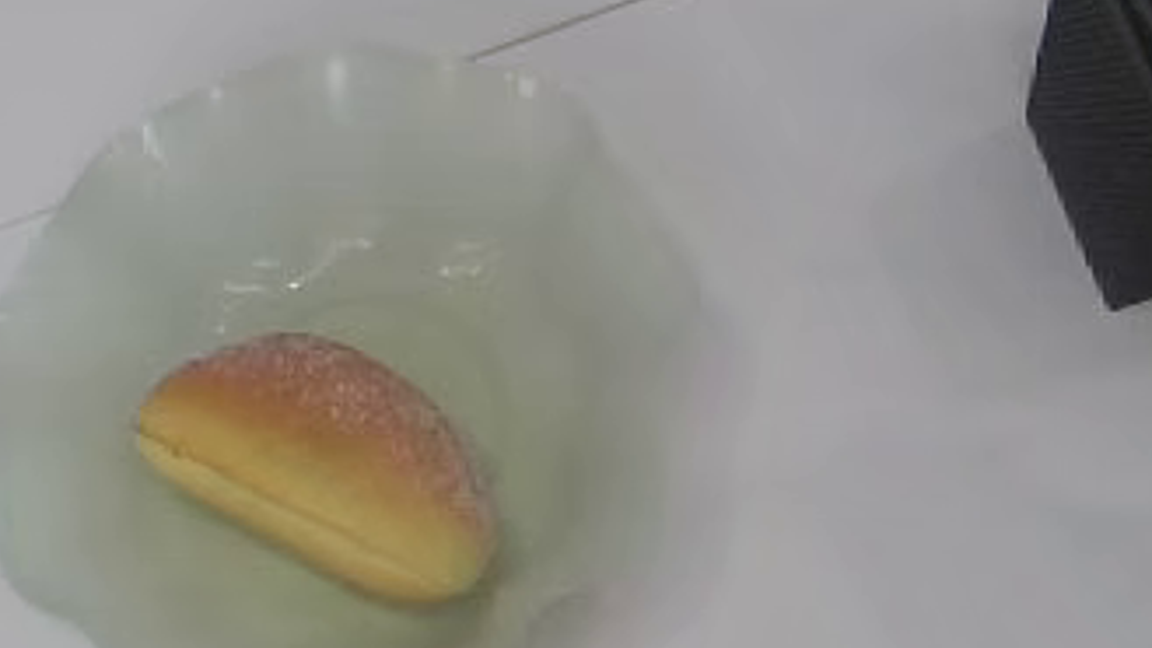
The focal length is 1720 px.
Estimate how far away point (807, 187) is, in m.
0.544
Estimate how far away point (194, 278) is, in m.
0.563
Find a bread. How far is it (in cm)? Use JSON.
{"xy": [281, 429], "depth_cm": 48.9}
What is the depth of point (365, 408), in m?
0.486
